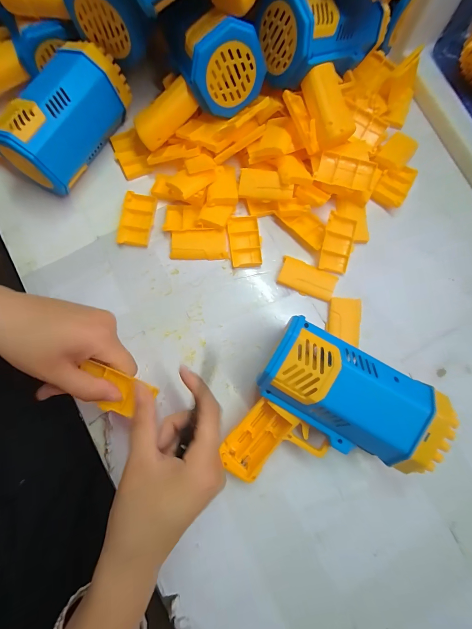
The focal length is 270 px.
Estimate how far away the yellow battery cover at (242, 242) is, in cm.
32.5
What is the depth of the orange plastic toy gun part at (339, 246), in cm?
31.7
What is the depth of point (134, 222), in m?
0.324
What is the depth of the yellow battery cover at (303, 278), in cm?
31.5
